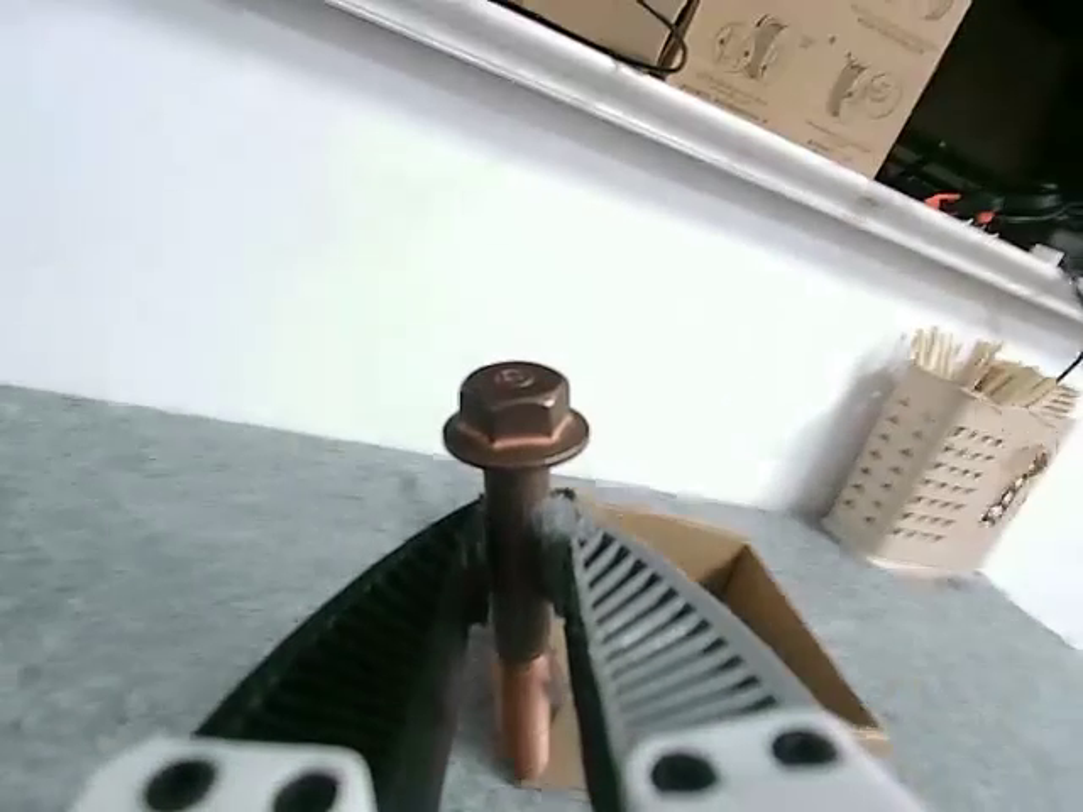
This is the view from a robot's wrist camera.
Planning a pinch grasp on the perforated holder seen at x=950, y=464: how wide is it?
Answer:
About 14.7 cm.
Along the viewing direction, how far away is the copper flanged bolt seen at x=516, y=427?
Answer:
I'd estimate 10.8 cm.
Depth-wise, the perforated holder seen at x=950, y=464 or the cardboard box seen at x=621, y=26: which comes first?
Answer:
The cardboard box sits closer.
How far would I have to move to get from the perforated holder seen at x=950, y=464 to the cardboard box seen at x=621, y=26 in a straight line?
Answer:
Looks like 42.6 cm.
